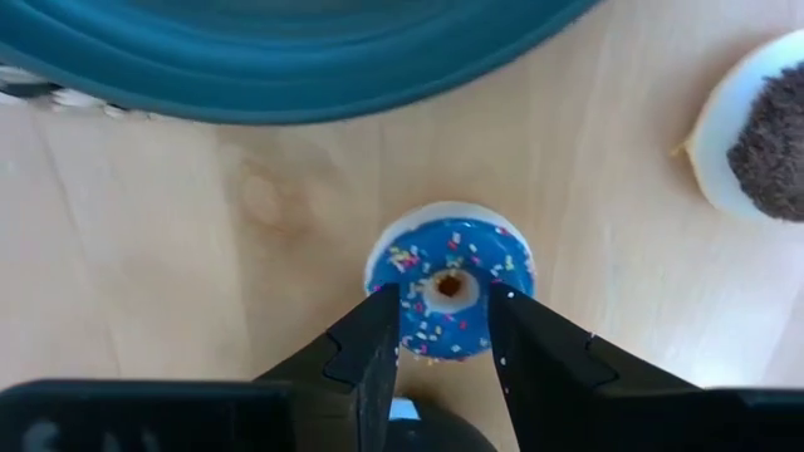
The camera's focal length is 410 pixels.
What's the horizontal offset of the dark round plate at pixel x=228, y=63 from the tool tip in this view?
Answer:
1.9 in to the left
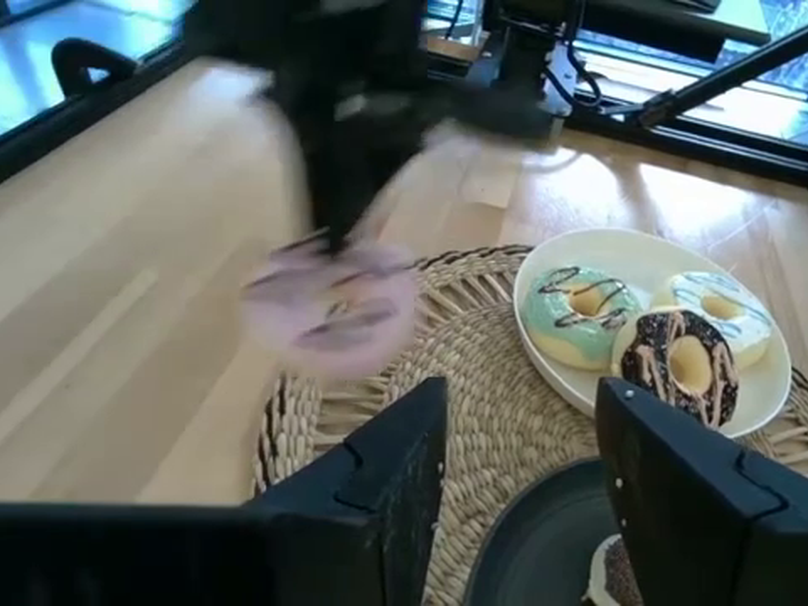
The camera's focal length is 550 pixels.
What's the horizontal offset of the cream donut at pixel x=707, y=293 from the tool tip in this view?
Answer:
6.5 in to the right
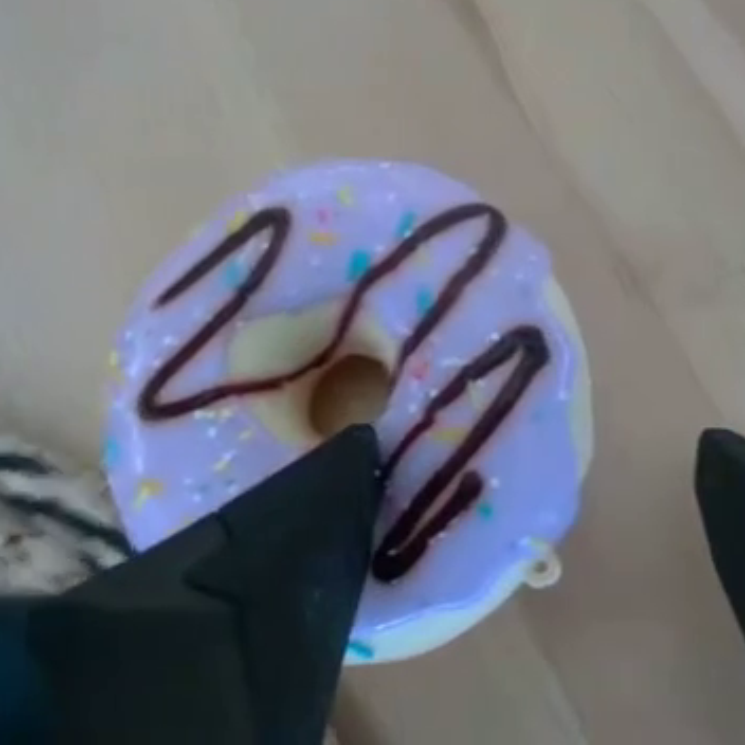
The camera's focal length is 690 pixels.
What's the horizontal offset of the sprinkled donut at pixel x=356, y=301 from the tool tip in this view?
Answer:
1.1 in to the left
